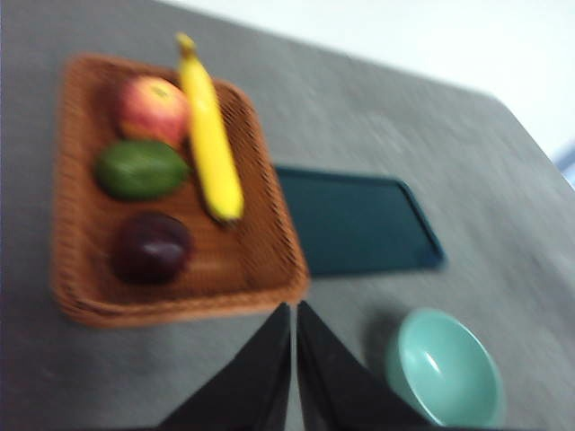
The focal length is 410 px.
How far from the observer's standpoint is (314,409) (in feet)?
0.303

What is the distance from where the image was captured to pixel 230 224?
39.2 centimetres

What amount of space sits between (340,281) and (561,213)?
2.147 feet

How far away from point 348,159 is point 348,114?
0.397 ft

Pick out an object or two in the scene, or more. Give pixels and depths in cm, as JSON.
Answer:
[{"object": "oval dark green fruit", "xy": [140, 170], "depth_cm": 35.7}, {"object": "long yellow banana", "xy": [208, 136], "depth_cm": 42.4}, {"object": "round red-yellow apple", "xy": [150, 106], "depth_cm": 38.6}]

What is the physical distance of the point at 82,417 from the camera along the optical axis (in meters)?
0.281

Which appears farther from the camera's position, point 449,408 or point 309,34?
point 309,34

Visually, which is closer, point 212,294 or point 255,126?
point 212,294

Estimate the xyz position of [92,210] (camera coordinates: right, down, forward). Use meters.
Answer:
(-0.170, -0.005, 0.347)

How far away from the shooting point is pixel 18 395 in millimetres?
272

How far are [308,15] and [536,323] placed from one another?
2.110 ft

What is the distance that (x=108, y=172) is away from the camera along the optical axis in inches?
13.88

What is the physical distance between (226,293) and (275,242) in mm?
65

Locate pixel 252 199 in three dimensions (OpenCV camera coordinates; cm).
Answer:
(-4.3, -1.7, 42.3)

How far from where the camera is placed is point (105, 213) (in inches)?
14.45

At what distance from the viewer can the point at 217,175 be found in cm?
40.4

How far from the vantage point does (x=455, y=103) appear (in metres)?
0.967

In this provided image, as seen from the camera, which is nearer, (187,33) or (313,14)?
(187,33)
